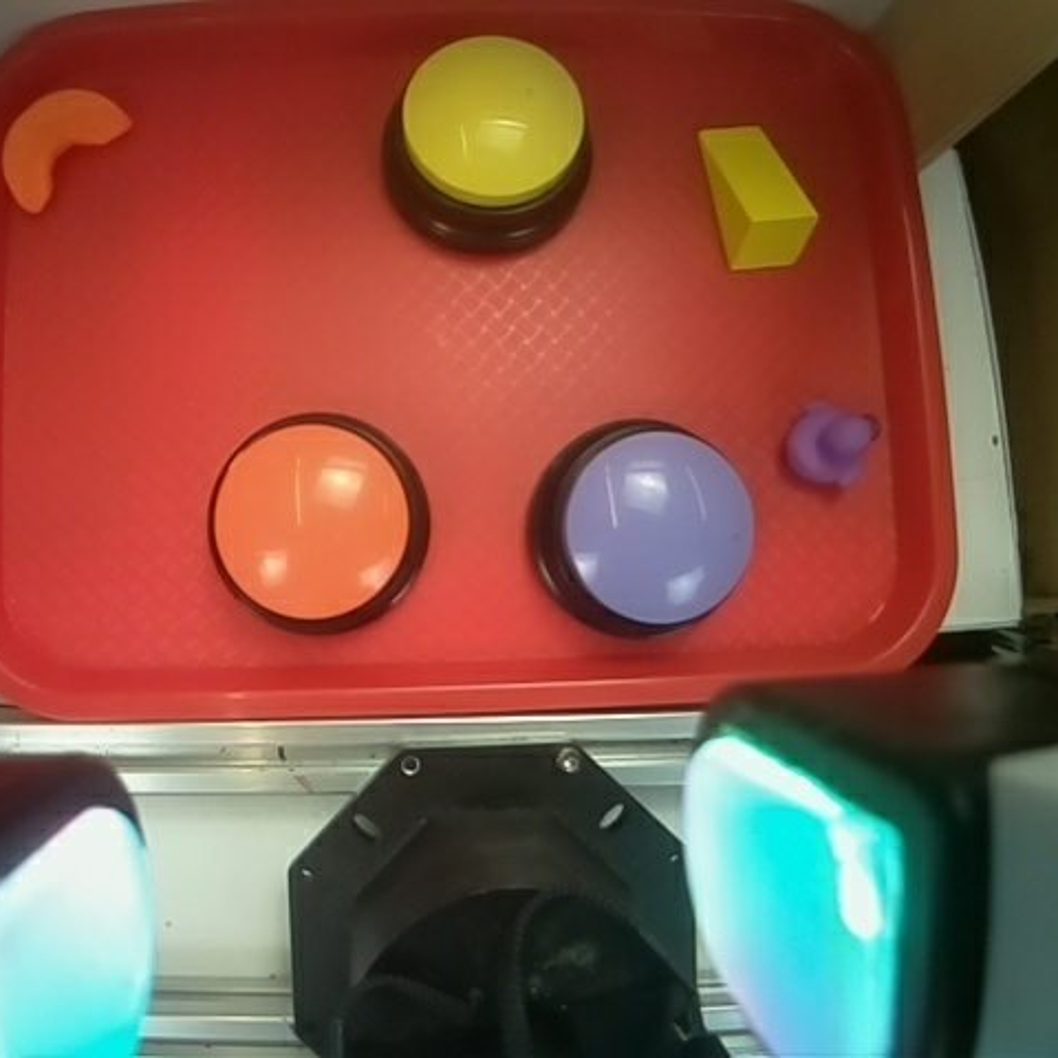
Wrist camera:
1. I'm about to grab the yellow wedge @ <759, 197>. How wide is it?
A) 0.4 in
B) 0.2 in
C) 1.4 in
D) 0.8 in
C
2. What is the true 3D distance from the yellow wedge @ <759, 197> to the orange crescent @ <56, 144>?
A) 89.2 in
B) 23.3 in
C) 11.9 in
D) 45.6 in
C
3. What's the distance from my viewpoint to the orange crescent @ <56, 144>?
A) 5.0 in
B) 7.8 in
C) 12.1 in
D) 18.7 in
C
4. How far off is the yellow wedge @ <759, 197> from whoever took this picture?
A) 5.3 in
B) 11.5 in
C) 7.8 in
B
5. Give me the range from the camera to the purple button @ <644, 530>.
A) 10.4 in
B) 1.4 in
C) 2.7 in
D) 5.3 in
A
